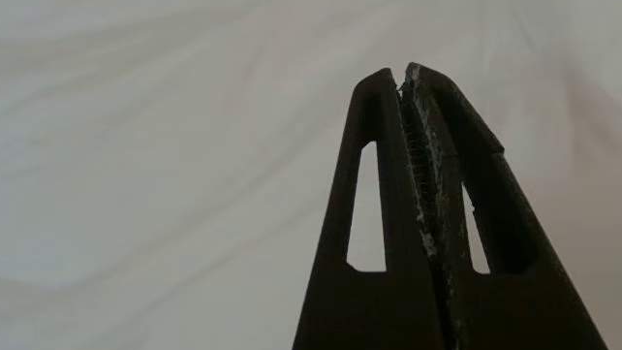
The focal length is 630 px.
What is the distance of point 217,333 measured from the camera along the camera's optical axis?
0.40m

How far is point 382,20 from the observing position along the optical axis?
1.581ft

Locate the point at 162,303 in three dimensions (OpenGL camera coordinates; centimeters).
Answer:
(-9.5, -8.2, -42.6)

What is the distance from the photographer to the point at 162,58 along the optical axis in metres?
0.56

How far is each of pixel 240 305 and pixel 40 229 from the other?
200mm

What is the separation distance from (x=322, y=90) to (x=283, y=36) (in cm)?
8.1

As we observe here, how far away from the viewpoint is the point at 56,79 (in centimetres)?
60.1

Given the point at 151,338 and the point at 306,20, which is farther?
the point at 306,20

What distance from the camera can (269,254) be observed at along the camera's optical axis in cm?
41.0

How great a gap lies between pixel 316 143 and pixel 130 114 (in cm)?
18.1

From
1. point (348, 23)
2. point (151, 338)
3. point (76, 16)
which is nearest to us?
point (151, 338)

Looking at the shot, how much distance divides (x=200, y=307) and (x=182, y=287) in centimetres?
2.1

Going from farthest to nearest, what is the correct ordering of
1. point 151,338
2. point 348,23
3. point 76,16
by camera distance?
1. point 76,16
2. point 348,23
3. point 151,338

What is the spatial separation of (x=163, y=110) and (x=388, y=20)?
0.20m

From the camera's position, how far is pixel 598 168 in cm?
27.4

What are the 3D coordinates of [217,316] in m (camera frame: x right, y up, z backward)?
(-0.057, -0.087, -0.405)

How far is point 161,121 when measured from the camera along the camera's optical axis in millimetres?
514

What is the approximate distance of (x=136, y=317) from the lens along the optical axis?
0.43 m

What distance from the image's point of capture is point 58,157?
0.54 meters

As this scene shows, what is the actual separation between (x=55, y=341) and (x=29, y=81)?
0.932 ft

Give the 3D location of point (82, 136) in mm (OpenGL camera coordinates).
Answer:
(-189, 33, -540)

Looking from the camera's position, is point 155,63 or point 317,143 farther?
point 155,63
